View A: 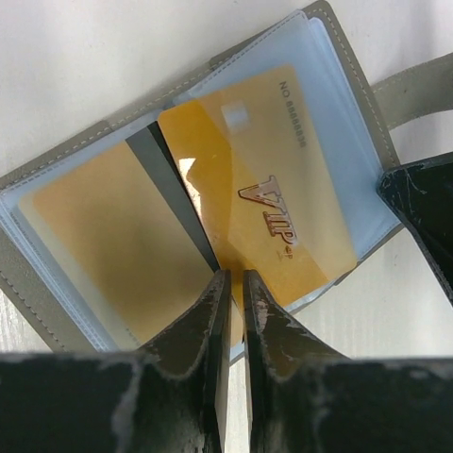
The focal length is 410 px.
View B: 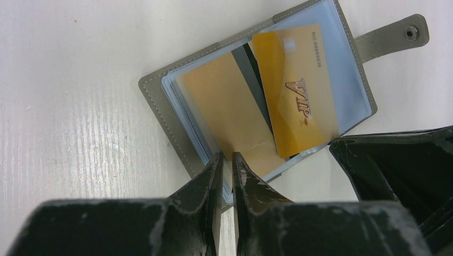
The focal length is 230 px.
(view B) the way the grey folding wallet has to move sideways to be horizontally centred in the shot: left.
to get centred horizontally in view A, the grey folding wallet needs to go left.
